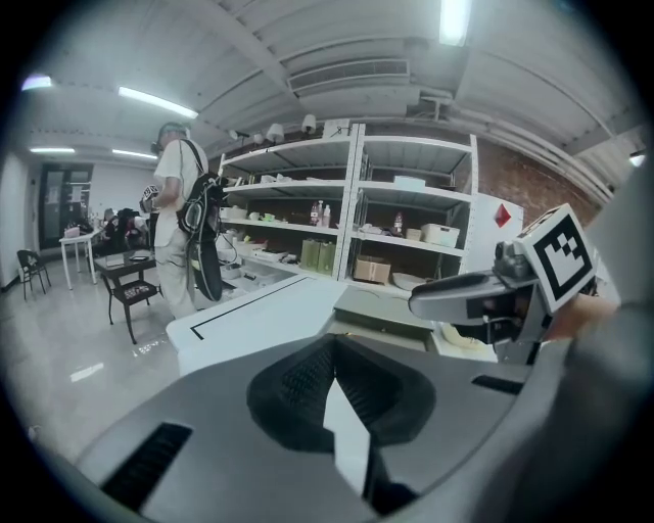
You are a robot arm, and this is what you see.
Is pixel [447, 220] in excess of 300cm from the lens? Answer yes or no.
No

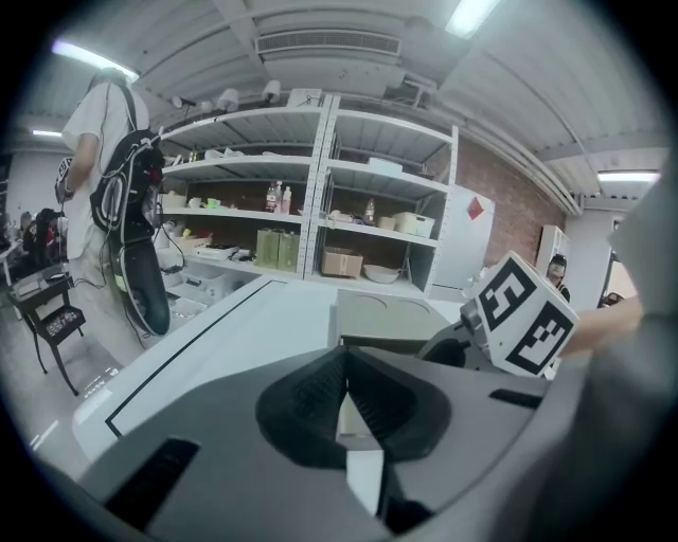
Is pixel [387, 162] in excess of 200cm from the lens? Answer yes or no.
No

